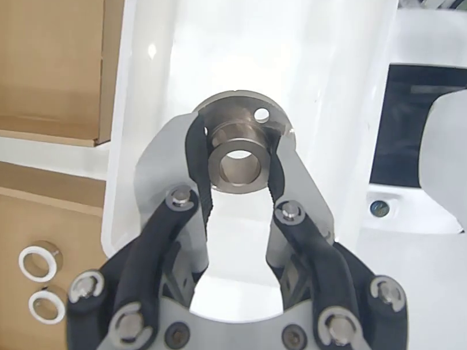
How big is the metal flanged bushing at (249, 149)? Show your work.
Actual size: about 4.8 cm
Opposite edges: (238, 91), (258, 190)
Apparent size = sqrt((258 - 238)^2 + (190 - 91)^2) = 101 px
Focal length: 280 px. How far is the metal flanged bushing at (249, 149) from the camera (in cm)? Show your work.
Distance = focal length * actual size / apparent size = 280 * 4.8 / 101 = 13.3 cm
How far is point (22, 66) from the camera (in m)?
0.301
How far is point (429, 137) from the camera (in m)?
0.388
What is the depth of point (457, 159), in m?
0.317
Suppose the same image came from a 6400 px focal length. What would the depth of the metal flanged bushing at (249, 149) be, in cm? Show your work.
Distance = focal length * actual size / apparent size = 6400 * 4.8 / 101 = 304.2 cm
